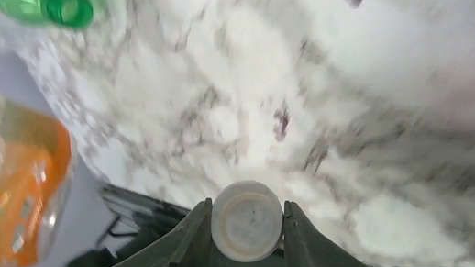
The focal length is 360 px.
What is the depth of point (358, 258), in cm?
21.1
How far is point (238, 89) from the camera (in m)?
0.21
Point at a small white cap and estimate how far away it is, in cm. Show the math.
Position in the image: (248, 215)
Edges: (244, 262), (249, 181)
Apparent span = sqrt((249 - 244)^2 + (262 - 181)^2) = 81 px
Actual span: about 3.1 cm
Distance = focal length * actual span / apparent span = 360 * 3.1 / 81 = 13.8 cm
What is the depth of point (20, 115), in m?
0.21
